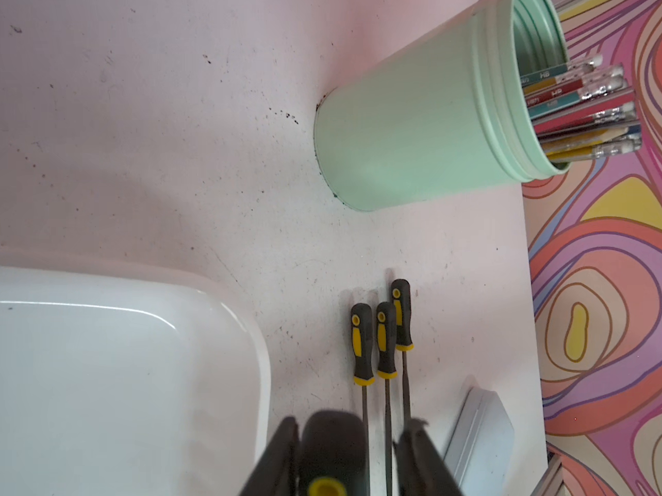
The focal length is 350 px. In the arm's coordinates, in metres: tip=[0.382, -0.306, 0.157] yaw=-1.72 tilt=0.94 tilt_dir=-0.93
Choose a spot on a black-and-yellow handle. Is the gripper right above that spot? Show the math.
Black-and-yellow handle: pixel (328, 462)
Going straight down, the gripper lands at: (176, 367)
Gap right in the image ~ -0.020 m, after correcting for the viewing angle (in raw pixels, the point is right of the landing spot)
Gap up in the image ~ 0.004 m
Image right, in the arm's axes = (cos(yaw), sin(yaw)) = (cos(-1.72), sin(-1.72)) = (-0.149, -0.989)
Image up, in the arm's axes = (-sin(yaw), cos(yaw)) = (0.989, -0.149)
Move = gap right * image right + gap up * image up = -0.020 * (-0.149, -0.989) + 0.004 * (0.989, -0.149) = (0.007, 0.019) m
Goal = tip + move = (0.382, -0.306) + (0.007, 0.019) = (0.389, -0.287) m
Distance to move = sqrt(0.007**2 + 0.019**2) = 0.02025 m
Lined up (within 0.02 m)? 0.02025 >= 0.02, so no
